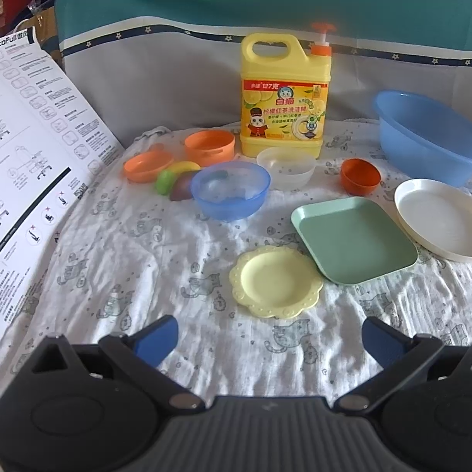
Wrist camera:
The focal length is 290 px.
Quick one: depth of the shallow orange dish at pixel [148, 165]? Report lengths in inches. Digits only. 19.0
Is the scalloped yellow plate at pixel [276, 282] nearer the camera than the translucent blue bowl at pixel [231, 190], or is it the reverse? scalloped yellow plate
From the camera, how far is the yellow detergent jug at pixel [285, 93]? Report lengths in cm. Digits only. 42.2
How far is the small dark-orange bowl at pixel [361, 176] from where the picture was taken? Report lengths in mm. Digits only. 447
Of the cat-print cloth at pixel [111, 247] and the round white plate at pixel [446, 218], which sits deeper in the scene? round white plate
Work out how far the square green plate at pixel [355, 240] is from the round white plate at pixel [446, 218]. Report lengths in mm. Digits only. 186
